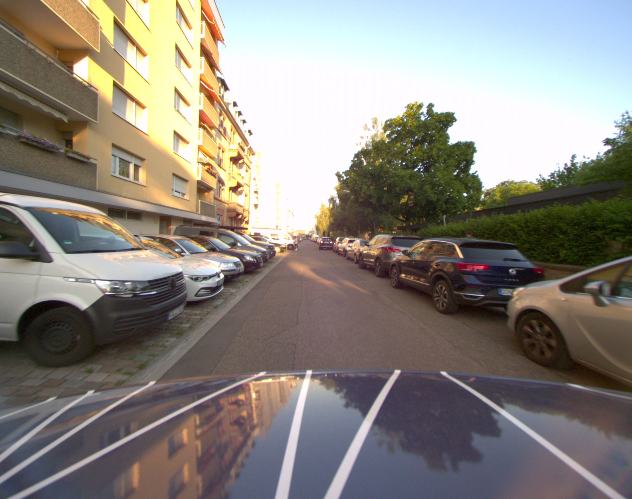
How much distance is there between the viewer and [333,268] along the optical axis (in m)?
13.6

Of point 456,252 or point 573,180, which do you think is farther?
point 573,180

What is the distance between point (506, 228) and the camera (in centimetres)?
1062

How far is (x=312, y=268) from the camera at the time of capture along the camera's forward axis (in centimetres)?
1324

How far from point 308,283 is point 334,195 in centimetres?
5533

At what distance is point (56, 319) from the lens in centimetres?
312

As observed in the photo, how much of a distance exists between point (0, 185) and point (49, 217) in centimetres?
562

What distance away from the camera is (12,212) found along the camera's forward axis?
120 inches

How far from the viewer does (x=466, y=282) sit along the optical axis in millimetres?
4743

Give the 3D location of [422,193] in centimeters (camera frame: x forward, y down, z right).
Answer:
(1889, -410, 768)

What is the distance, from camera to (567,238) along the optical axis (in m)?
8.27

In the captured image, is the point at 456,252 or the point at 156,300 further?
the point at 456,252

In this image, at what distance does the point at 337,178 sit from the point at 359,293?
60.9 feet

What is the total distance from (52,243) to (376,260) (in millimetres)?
9130

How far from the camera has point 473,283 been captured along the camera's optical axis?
184 inches

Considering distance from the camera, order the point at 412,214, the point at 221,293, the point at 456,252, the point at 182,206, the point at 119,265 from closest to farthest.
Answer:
the point at 119,265 < the point at 456,252 < the point at 221,293 < the point at 182,206 < the point at 412,214

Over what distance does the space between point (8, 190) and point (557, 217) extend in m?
16.0

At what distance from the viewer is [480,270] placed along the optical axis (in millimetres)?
4713

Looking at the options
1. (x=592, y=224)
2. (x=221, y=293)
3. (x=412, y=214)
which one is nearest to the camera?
(x=221, y=293)

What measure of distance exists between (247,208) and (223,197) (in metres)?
8.15

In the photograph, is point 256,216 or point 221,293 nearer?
point 221,293

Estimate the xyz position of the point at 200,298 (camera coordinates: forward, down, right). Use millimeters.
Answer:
(5477, 1021, -2438)

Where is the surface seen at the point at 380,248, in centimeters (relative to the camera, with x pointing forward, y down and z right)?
(1000, -3, 246)
